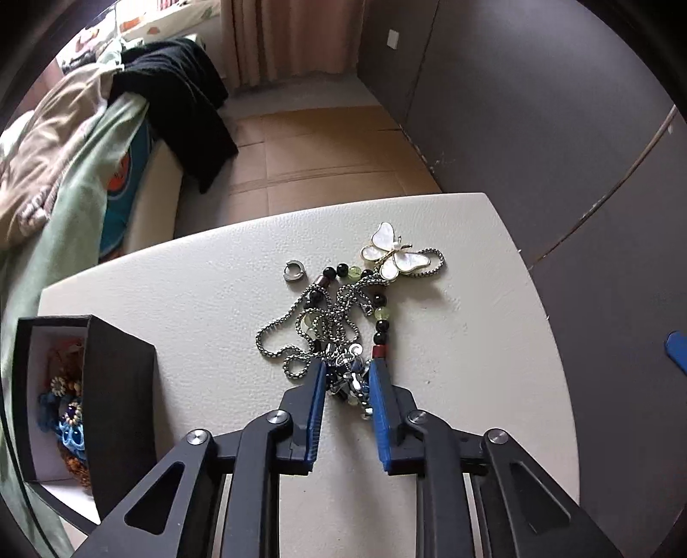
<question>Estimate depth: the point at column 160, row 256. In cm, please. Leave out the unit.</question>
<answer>15</answer>
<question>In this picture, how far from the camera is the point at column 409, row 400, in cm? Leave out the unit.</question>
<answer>9</answer>
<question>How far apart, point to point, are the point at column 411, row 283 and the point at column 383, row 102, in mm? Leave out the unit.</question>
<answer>1232</answer>
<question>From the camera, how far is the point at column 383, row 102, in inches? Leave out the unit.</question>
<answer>39</answer>
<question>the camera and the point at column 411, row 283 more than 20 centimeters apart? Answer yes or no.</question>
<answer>no</answer>
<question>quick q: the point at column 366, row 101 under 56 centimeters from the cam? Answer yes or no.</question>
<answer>no</answer>
